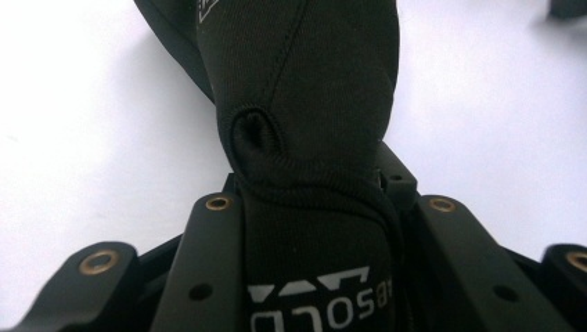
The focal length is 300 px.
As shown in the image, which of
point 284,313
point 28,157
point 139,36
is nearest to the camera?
point 284,313

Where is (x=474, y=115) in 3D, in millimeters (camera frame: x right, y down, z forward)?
(94, -26, 154)

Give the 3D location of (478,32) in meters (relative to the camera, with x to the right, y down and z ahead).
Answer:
(0.108, -0.077, 0.173)

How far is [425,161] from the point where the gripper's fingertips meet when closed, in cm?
6.3

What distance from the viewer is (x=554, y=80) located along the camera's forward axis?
0.166 meters

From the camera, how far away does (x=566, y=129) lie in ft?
0.515

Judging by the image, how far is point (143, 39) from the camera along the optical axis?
15.5 cm

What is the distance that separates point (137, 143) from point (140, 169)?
13mm

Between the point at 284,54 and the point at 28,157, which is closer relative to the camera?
the point at 284,54

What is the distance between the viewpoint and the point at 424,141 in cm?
14.7

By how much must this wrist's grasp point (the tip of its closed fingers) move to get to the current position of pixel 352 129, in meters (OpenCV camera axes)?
(0.004, -0.016, -0.038)

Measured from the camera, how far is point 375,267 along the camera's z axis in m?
0.069

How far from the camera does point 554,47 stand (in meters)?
0.174

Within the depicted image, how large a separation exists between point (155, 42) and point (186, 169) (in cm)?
7.3

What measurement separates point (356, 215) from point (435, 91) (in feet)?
0.381

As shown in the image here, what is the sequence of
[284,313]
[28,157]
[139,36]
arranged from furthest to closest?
[139,36] > [28,157] > [284,313]

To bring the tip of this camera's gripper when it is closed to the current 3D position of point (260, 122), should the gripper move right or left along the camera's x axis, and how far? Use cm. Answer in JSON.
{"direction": "left", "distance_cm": 1.8}

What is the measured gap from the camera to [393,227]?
0.249ft

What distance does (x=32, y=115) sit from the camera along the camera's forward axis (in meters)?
0.137

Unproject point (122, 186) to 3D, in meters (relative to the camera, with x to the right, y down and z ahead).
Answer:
(-0.074, 0.009, 0.130)

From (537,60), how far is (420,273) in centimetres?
16.9

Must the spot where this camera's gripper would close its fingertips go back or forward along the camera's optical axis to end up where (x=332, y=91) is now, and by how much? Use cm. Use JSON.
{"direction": "back", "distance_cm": 3.8}

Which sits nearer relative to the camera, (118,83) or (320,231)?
(320,231)

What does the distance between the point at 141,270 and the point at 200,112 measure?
0.092m

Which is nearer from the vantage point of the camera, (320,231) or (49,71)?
(320,231)

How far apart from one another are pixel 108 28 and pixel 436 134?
178 millimetres

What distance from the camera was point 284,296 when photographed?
6.4cm
